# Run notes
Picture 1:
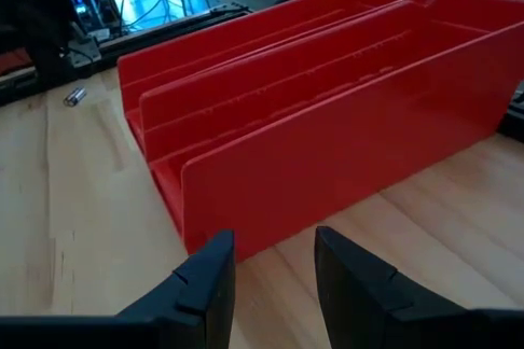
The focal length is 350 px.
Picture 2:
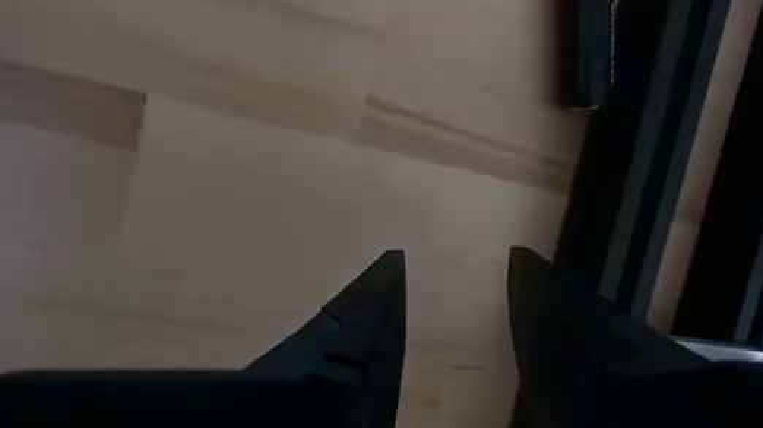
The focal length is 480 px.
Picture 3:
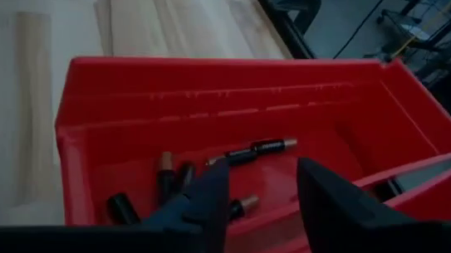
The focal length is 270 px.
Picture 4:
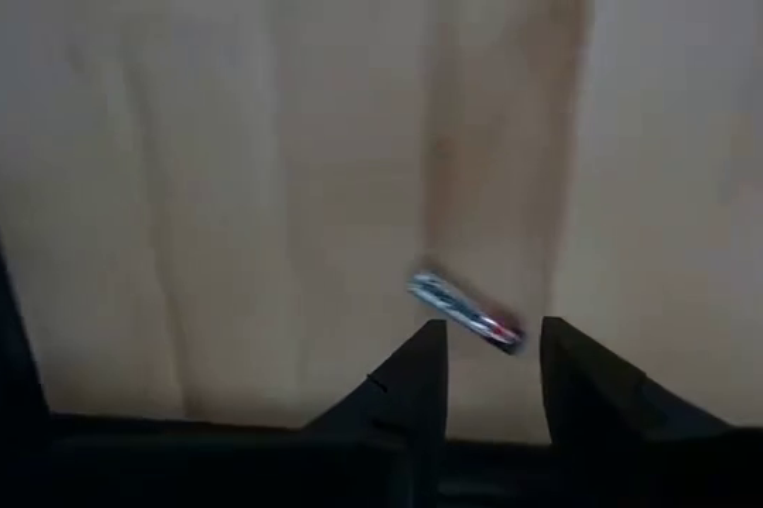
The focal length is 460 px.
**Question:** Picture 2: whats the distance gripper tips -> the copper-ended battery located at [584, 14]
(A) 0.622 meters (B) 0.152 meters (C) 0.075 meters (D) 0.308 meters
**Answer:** (C)

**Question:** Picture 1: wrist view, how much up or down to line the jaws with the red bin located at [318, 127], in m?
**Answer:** 0.015 meters up

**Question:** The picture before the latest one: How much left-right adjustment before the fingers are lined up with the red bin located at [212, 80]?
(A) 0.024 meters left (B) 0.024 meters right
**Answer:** (A)

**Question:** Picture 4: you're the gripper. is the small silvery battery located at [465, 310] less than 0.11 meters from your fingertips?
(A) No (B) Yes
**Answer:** (B)

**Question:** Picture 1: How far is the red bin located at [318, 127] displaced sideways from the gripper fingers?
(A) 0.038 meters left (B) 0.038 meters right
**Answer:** (B)

